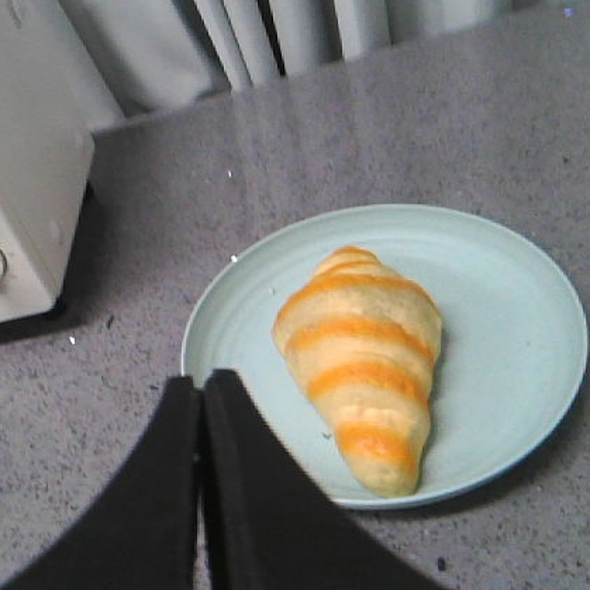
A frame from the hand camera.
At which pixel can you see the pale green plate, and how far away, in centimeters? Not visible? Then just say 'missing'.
(518, 337), 35cm
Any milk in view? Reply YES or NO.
NO
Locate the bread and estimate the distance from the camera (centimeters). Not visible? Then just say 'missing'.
(358, 362), 32cm
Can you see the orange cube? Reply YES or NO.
NO
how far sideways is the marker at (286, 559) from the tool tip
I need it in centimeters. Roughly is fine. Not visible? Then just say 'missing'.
missing
